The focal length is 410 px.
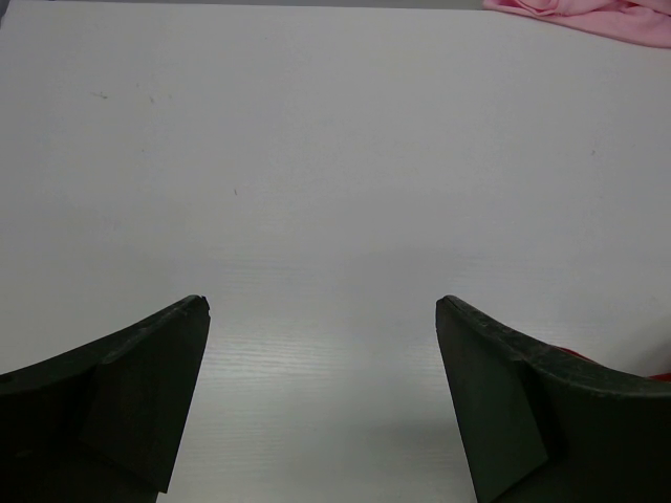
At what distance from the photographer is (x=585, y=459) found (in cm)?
6.3

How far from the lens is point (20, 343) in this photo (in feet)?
1.139

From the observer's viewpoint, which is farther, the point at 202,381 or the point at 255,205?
the point at 255,205

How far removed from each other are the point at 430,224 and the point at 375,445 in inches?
7.92

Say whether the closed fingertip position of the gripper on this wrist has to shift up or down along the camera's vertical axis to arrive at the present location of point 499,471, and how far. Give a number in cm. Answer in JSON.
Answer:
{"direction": "down", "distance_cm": 3.3}

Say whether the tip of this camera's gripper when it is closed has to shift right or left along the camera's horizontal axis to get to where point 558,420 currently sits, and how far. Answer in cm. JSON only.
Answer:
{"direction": "right", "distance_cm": 4.3}

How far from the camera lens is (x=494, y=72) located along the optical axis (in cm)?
45.0

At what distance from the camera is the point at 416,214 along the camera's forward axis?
394 mm

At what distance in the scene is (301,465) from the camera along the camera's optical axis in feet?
1.057

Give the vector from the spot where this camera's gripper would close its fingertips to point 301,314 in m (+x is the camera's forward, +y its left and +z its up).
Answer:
(0.211, 0.027, -0.034)

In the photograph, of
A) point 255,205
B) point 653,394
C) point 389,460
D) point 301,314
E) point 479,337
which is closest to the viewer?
point 653,394

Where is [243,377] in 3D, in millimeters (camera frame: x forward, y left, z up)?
(342, 79, -101)

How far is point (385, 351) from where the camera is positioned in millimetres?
352

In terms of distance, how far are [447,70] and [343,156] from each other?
16.0cm

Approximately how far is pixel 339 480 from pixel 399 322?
136 millimetres

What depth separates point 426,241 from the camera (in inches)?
15.16

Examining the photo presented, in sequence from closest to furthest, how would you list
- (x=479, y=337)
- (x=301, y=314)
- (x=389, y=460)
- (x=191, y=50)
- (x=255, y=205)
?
1. (x=479, y=337)
2. (x=389, y=460)
3. (x=301, y=314)
4. (x=255, y=205)
5. (x=191, y=50)

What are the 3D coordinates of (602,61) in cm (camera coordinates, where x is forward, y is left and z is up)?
(45.9, -29.8, 22.2)

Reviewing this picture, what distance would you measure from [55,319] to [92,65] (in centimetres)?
27.9

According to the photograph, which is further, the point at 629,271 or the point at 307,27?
the point at 307,27

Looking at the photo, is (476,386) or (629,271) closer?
(476,386)

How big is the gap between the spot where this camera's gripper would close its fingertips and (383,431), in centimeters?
22.5

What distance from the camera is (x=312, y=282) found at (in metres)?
0.370

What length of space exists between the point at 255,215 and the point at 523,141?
284 millimetres

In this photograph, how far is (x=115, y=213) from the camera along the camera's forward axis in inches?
15.27

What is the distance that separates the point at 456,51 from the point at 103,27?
0.401 m

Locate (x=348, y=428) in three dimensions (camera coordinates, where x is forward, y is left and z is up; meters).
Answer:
(0.332, -0.008, -0.138)
